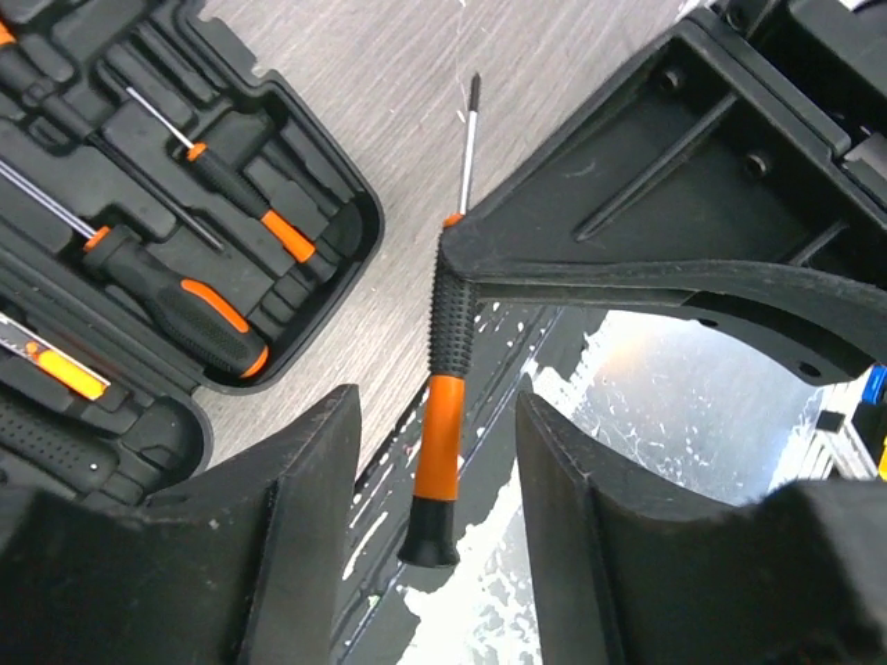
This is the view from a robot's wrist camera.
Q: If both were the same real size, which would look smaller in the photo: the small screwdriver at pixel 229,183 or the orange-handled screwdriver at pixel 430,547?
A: the small screwdriver
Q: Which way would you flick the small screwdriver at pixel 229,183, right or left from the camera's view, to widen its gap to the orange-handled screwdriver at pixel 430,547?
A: left
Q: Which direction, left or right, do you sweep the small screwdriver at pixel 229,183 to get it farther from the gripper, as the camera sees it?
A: left
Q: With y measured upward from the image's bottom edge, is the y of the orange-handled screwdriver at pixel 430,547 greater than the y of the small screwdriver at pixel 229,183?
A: no
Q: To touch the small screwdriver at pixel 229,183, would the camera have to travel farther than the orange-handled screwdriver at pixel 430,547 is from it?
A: yes
